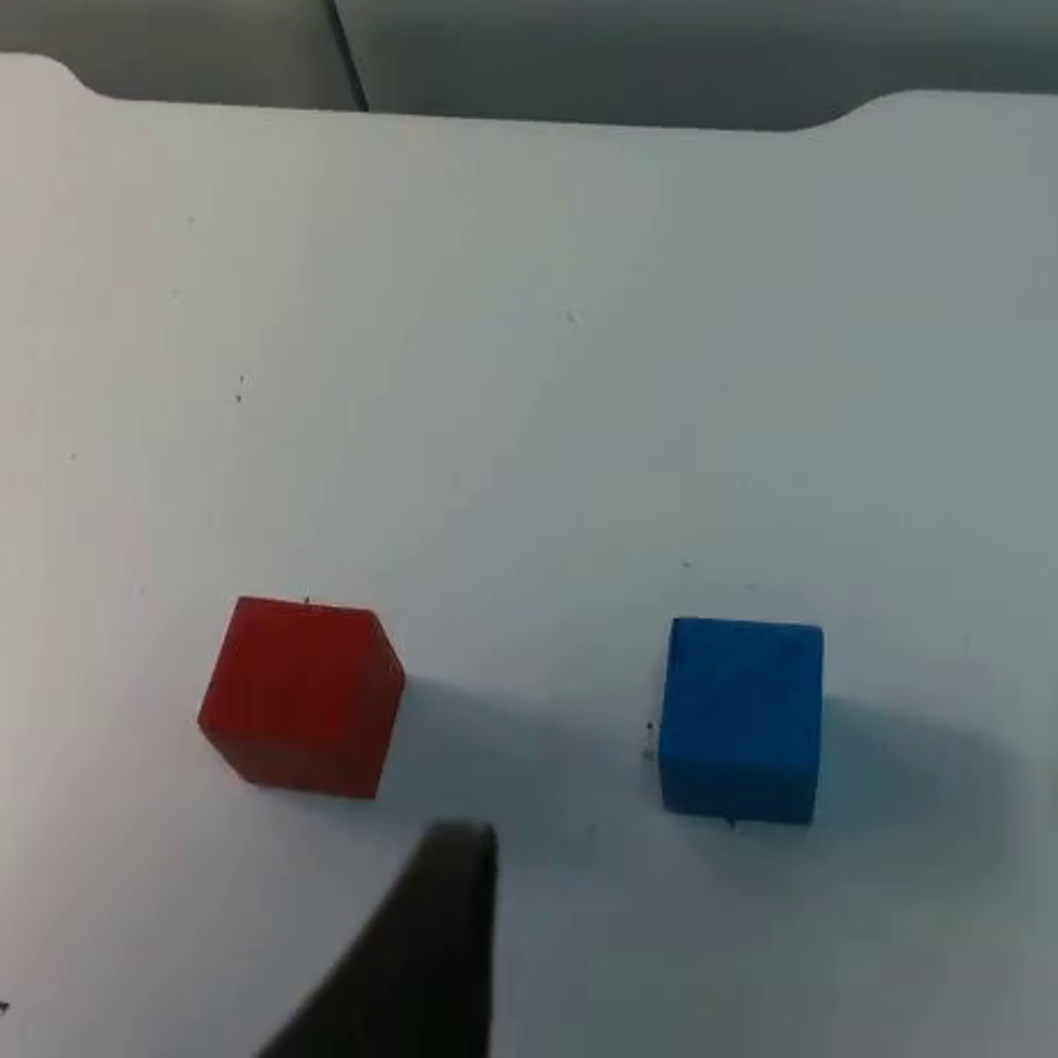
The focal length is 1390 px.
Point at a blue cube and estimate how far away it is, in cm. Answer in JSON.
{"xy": [743, 685], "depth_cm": 43.7}
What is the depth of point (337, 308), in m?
0.609
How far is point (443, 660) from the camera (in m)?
0.513
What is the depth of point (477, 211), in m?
0.628
